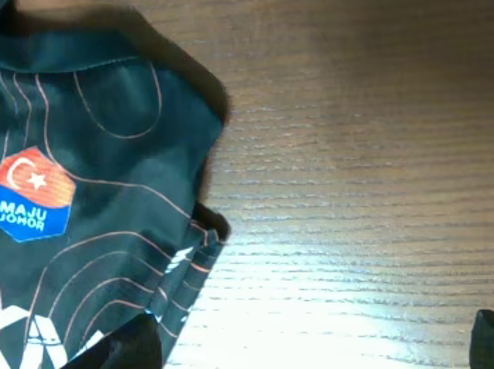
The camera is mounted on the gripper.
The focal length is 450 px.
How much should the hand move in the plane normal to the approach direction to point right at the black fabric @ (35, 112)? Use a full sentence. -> The move is 12.1 centimeters to the left and 1.9 centimeters up.
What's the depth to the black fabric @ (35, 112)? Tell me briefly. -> The camera is 19.4 centimeters from the black fabric @ (35, 112).
